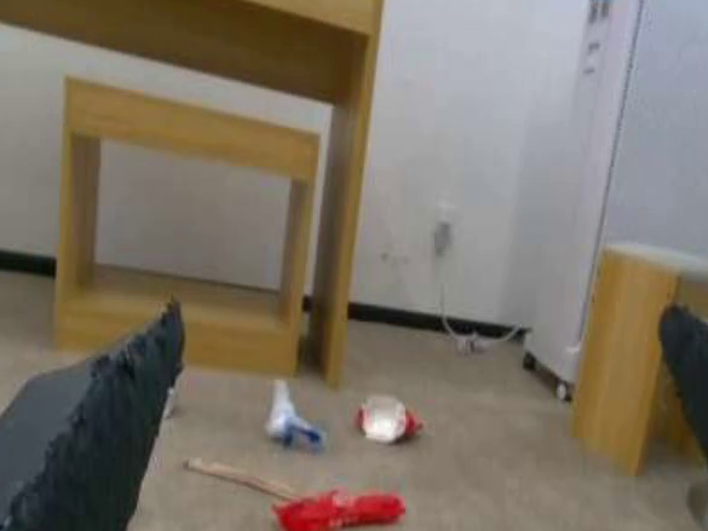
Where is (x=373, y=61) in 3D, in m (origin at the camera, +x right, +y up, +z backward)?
(0.047, 0.366, -1.432)

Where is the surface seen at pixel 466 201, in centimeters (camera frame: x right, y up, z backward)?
(43.1, 18.0, -223.2)

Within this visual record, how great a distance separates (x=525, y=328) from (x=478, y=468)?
3.870 ft

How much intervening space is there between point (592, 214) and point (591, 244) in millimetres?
69

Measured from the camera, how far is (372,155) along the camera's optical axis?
2.134 metres

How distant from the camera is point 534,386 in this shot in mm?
1863

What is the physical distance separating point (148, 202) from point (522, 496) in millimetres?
1401

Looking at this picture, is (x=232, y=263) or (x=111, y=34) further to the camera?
(x=232, y=263)

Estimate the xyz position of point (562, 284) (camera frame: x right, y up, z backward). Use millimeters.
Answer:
(675, -49, -1858)

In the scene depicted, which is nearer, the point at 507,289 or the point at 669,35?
the point at 669,35

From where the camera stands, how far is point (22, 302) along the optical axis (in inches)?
64.96

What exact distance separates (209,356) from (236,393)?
5.57 inches

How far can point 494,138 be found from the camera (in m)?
2.229

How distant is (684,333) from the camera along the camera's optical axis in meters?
0.112

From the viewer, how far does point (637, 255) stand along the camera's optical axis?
1427mm

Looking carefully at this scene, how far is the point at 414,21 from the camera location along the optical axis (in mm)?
2119

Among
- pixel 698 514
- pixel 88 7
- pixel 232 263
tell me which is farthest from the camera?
pixel 232 263

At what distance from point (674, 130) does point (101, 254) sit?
1.824 meters

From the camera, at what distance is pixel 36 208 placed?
189.8 centimetres

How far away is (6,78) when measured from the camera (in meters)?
1.851

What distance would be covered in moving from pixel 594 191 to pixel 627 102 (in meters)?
0.209

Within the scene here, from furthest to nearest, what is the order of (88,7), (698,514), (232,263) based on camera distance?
(232,263), (88,7), (698,514)

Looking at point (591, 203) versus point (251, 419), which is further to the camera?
point (591, 203)
